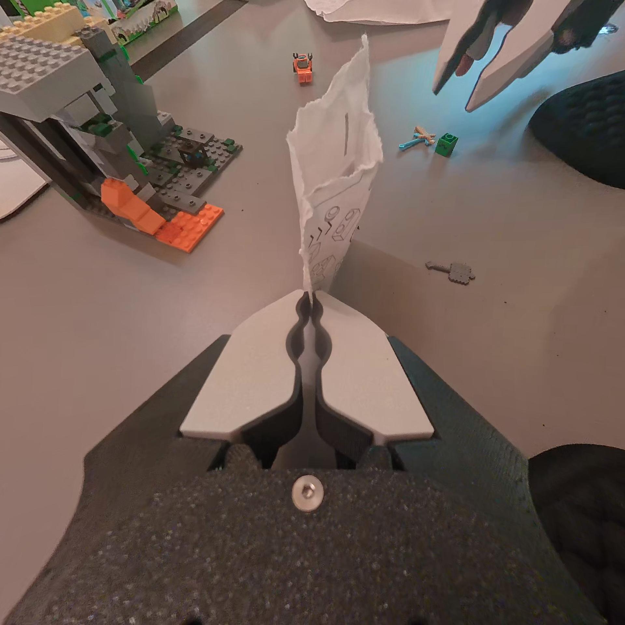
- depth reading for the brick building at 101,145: 16.0 centimetres
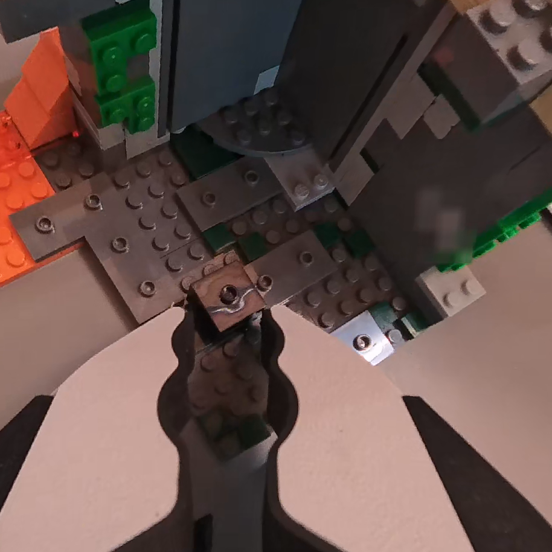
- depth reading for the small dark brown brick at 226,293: 13.8 centimetres
